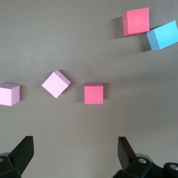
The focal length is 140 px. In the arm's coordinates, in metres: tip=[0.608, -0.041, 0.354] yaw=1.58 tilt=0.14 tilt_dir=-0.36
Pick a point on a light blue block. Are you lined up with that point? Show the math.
Light blue block: at (163, 34)
Where the gripper would land: (86, 89)
Error right in the image: about 0.224 m
Error up in the image: about 0.158 m
Image right, in the arm's axes = (cos(yaw), sin(yaw)) = (cos(1.58), sin(1.58)) = (-0.009, 1.000)
Image up, in the arm's axes = (-sin(yaw), cos(yaw)) = (-1.000, -0.009)
Move = error right * image right + error up * image up = 0.224 * (-0.009, 1.000) + 0.158 * (-1.000, -0.009) = (-0.160, 0.223) m
Goal = tip + move = (0.608, -0.041) + (-0.160, 0.223) = (0.448, 0.182) m
Length of the move = sqrt((-0.160)^2 + 0.223^2) = 0.274 m
Lined up (within 0.02 m)? 0.274 >= 0.02, so no
